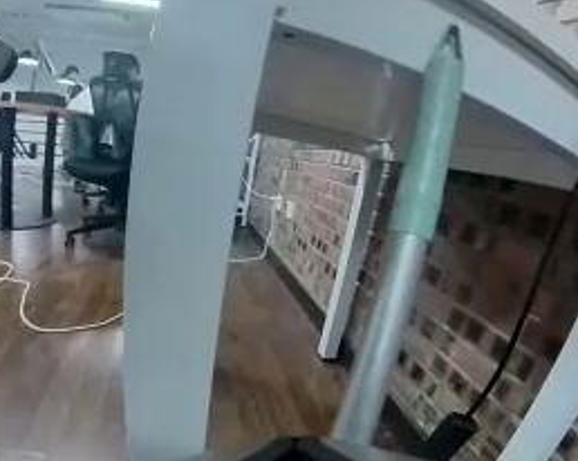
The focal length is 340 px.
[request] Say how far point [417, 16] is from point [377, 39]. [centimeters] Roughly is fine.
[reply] 3
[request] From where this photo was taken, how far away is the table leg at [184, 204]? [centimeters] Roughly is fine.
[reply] 15
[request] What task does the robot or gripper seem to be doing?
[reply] It seems to be reaching for or holding a silver pole with a green end.
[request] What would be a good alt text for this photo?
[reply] A wrist camera's view of an office with a wooden floor, white furniture legs and a silver pole with a green end.
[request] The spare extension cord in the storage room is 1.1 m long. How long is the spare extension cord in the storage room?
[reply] The spare extension cord is 1.1 m long.
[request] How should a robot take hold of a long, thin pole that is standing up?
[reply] Grip it firmly around the shaft
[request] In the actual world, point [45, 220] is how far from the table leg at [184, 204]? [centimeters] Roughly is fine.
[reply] 250
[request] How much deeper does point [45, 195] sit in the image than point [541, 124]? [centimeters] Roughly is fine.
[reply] 194
